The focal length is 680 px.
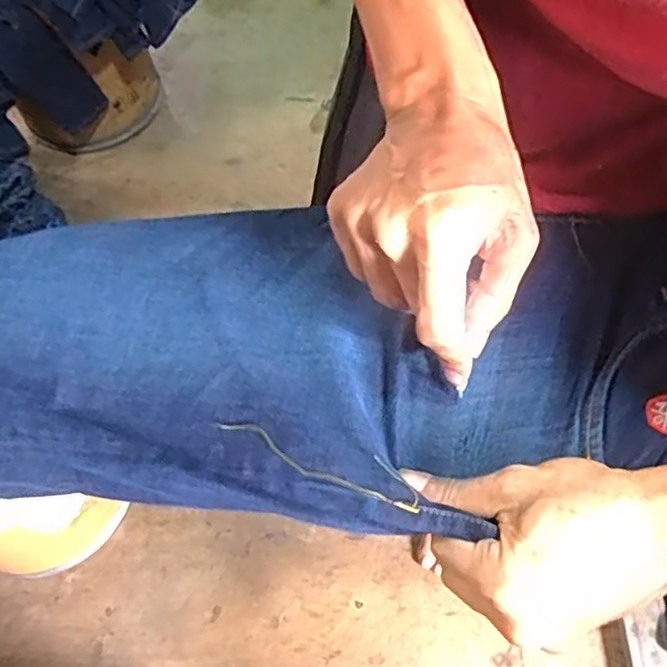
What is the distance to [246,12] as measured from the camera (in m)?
2.240

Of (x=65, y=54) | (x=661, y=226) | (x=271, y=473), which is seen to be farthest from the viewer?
(x=65, y=54)

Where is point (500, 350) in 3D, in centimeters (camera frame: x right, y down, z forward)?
(9.5, 1.0, 38.5)

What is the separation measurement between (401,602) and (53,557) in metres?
0.635

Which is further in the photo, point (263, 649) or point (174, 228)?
point (263, 649)

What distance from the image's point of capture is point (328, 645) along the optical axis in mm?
1146

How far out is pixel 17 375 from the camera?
410mm

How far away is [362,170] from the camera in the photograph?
0.351 metres

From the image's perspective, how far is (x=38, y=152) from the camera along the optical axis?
1881 mm

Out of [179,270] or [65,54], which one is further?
[65,54]

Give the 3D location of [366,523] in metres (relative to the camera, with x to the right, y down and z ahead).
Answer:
(0.017, 0.098, 0.346)

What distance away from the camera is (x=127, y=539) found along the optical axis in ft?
4.288

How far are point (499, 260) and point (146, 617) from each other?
3.653ft

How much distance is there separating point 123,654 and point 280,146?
4.215ft

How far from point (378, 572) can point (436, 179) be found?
39.81 inches

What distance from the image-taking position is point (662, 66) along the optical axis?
29.5 centimetres

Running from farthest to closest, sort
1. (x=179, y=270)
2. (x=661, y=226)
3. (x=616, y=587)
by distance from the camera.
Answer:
(x=179, y=270) > (x=661, y=226) > (x=616, y=587)

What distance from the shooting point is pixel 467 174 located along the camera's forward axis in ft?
1.050

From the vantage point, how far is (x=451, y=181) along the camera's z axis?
0.318m

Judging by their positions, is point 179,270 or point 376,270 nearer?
point 376,270

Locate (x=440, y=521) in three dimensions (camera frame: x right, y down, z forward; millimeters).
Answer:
(53, 93, 330)

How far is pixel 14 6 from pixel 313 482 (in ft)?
5.060

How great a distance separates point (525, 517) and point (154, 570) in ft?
3.575
